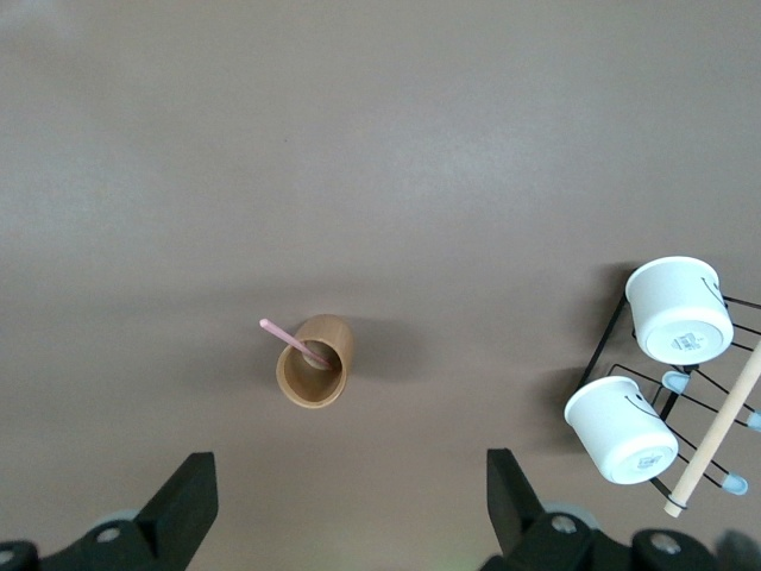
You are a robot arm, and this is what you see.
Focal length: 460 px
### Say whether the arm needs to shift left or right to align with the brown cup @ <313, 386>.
left

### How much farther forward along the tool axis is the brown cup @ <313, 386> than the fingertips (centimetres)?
around 39.5 cm

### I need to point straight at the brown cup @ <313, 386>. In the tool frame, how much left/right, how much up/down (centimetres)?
left 7.2 cm and down 10.8 cm

